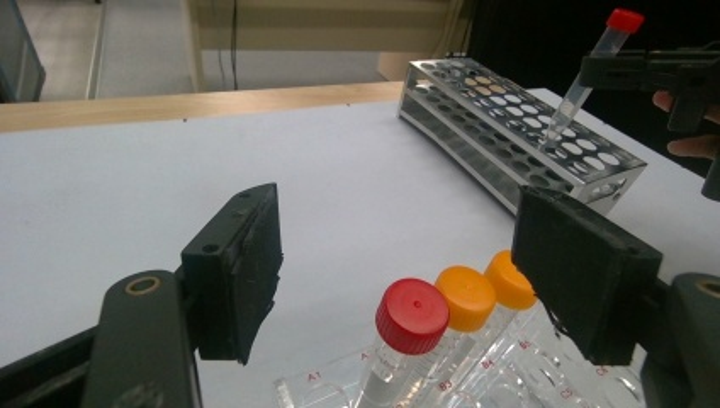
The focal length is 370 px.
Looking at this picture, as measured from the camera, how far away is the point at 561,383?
162 millimetres

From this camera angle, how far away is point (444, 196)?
0.368m

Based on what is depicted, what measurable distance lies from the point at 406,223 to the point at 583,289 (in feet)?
0.833

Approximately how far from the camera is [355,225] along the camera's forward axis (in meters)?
0.317

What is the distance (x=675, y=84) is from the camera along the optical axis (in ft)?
0.824

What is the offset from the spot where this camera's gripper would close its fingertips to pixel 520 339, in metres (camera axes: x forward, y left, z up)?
(0.061, -0.066, -0.062)

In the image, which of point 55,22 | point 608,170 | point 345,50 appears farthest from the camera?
point 55,22

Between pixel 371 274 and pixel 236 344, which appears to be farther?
pixel 371 274

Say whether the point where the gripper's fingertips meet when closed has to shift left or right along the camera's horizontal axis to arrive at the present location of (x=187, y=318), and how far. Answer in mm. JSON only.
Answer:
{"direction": "left", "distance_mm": 42}

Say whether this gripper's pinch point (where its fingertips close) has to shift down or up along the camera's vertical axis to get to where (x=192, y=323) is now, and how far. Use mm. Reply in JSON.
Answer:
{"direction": "down", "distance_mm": 20}

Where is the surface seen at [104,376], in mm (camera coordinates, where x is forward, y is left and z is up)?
(46, 32, -22)

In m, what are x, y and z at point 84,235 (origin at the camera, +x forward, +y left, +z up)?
(0.263, 0.198, -0.023)

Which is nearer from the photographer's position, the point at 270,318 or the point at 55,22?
the point at 270,318

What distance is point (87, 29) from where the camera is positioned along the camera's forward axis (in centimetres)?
232.1

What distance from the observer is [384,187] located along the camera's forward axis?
0.364 metres

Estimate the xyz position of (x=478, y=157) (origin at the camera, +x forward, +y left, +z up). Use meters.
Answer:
(0.387, -0.124, 0.049)

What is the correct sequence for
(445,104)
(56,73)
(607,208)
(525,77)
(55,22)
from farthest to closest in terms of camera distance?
(55,22) > (56,73) > (525,77) > (445,104) > (607,208)

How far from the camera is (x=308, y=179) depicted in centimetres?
35.5

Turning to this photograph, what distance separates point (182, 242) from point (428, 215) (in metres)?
0.209

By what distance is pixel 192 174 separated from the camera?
0.333 m

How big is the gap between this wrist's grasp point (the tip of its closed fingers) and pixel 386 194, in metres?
0.245

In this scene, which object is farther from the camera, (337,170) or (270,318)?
(337,170)

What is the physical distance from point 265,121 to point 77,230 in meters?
0.217

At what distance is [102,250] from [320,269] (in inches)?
5.99

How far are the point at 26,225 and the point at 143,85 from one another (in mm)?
1952

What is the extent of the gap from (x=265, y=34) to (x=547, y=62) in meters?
1.084

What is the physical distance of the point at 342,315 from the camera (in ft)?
0.815
